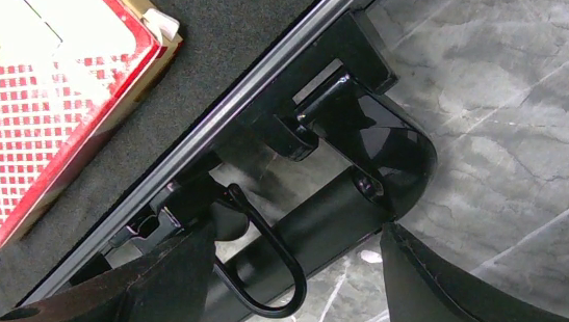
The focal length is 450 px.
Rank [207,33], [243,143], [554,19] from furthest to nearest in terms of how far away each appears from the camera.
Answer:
[243,143] → [554,19] → [207,33]

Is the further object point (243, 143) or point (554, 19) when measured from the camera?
point (243, 143)

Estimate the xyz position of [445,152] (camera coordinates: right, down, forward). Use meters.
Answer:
(0.053, -0.003, 0.145)

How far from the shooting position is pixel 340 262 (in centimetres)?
17.1

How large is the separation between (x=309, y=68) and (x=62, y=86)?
0.189 feet

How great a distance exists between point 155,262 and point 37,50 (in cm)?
5.5

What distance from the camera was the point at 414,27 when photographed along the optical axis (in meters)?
0.14

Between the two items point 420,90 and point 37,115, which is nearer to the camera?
point 37,115

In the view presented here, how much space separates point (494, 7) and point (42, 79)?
121 mm

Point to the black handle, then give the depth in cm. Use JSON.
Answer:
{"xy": [321, 222], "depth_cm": 14.4}

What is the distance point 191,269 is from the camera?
124 mm

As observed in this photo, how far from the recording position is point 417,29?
0.447 feet

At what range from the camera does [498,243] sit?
0.15 m

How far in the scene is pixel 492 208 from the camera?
145 millimetres

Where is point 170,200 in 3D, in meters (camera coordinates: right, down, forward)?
(-0.031, 0.011, 0.125)

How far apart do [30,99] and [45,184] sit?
0.02m

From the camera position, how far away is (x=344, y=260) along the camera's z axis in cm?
17.0

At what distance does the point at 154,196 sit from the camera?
12.5 cm
